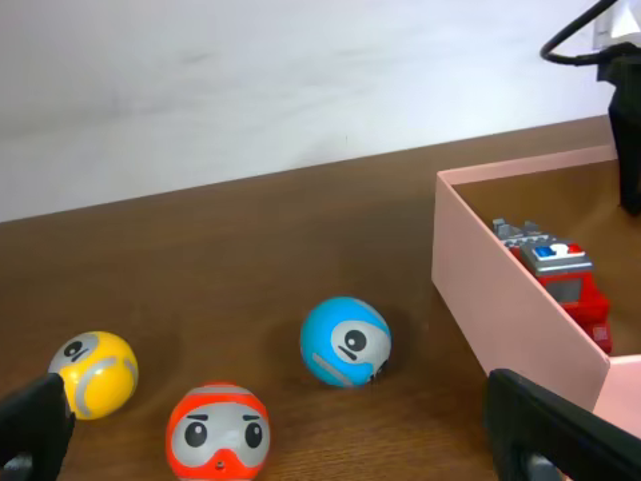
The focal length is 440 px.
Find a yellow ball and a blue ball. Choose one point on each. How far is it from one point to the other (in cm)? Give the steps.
Yellow ball: at (94, 361), depth ≈ 27.7 cm
Blue ball: at (346, 336), depth ≈ 26.4 cm
Gap across the image ≈ 16.1 cm
Depth gap = 27.7 - 26.4 = 1.3 cm
Straight-line distance = sqrt(gap across the image^2 + depth gap^2) = sqrt(16.1^2 + 1.3^2) = 16.2 cm
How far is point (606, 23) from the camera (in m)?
0.302
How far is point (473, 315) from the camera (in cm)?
29.7
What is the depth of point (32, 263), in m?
0.504
